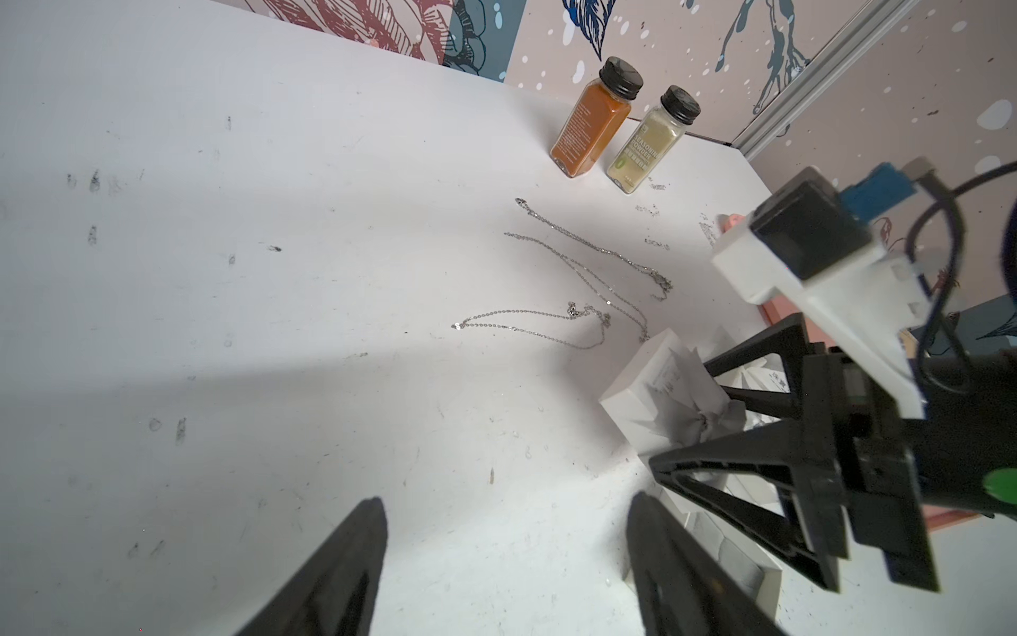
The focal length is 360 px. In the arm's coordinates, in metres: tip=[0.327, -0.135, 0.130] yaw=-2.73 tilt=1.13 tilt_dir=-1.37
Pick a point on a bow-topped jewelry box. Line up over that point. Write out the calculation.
Bow-topped jewelry box: at (643, 385)
Going straight down, the gripper lands at: (414, 547)
Offset right in the image ≈ 0.104 m
Offset up in the image ≈ 0.071 m
Image right, in the arm's axes = (cos(yaw), sin(yaw)) = (cos(-2.73), sin(-2.73)) = (-0.916, -0.400)
Image up, in the arm's axes = (-sin(yaw), cos(yaw)) = (0.400, -0.916)
Move = offset right × image right + offset up × image up = 0.104 × (-0.916, -0.400) + 0.071 × (0.400, -0.916) = (-0.067, -0.107) m
New position = tip + move = (0.327, -0.135) + (-0.067, -0.107) = (0.260, -0.242) m
Length of the move = √((-0.067)² + (-0.107)²) = 0.126 m
Lined up before the move (within 0.02 m)? 0.126 ≥ 0.02, so no
